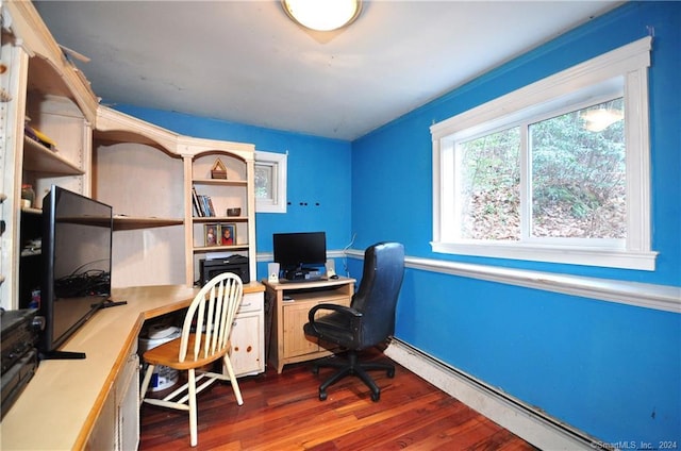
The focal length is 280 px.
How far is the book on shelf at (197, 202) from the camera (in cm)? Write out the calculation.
Edge pixels: (193, 186), (198, 217)
Real span ≈ 26.5 cm
Span in the image = √((198 - 193)² + (217 - 186)²) = 31 px
Distance from the camera = focal length · real span / span in the image = 280 · 26.5 / 31 = 239.4 cm
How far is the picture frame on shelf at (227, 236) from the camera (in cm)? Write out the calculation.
Edge pixels: (228, 223), (228, 245)
Real span ≈ 20.2 cm
Span in the image = 245 - 223 = 22 px
Distance from the camera = focal length · real span / span in the image = 280 · 20.2 / 22 = 257.1 cm
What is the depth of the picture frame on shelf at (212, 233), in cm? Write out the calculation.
Edge pixels: (212, 224), (212, 246)
Real span ≈ 20.3 cm
Span in the image = 246 - 224 = 22 px
Distance from the camera = focal length · real span / span in the image = 280 · 20.3 / 22 = 258.4 cm
